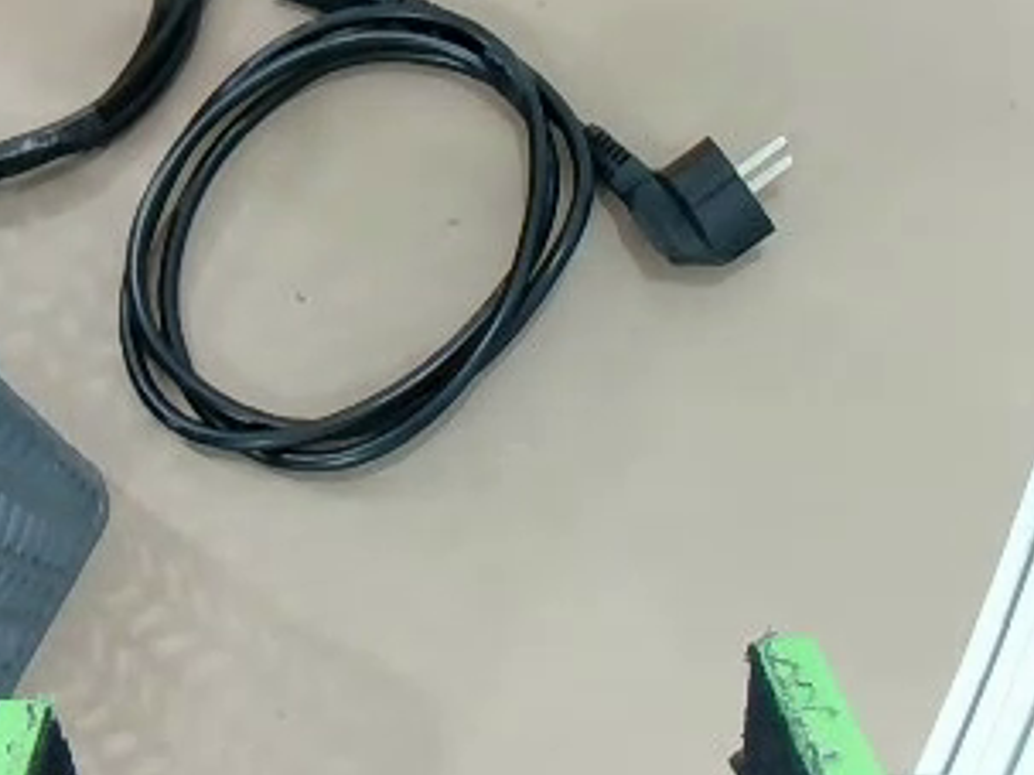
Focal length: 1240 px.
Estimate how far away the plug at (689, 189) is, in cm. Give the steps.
Real size ≈ 3.6 cm
Edge pixels: (686, 264), (691, 148)
Size in pixels = √((691 - 686)² + (264 - 148)²) = 116 px
Depth = focal length · real size / size in pixels = 1240 · 3.6 / 116 = 38.5 cm
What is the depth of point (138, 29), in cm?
43.4
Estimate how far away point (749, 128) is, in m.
0.406
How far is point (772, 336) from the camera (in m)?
0.384
